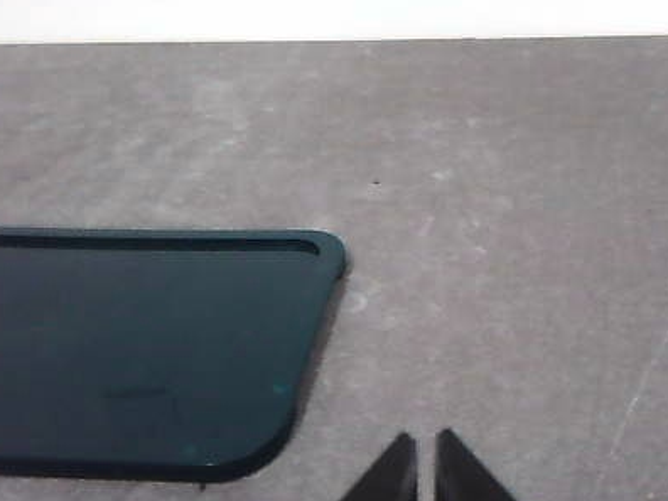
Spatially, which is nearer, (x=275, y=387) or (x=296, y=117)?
(x=275, y=387)

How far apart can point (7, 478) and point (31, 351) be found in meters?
0.072

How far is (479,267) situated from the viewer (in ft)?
1.224

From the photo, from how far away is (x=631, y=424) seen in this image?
272 millimetres

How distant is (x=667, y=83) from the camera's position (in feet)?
1.824

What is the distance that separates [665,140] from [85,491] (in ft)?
1.280

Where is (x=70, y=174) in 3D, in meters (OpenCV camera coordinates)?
(-0.167, -0.048, 0.512)

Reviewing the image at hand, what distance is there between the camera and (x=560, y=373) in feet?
0.987

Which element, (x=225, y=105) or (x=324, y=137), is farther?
(x=225, y=105)

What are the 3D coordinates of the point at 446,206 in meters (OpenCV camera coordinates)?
(0.064, -0.025, 0.430)

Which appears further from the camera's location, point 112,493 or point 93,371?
point 93,371

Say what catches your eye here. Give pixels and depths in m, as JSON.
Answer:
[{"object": "dark tray", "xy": [70, 353], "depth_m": 0.345}]

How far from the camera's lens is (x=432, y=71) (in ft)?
2.051

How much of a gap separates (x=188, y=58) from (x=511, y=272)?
0.438 metres

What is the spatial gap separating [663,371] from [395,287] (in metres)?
0.130

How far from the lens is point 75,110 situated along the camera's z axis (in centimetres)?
61.1

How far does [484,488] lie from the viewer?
9.8cm

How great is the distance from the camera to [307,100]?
23.28 inches
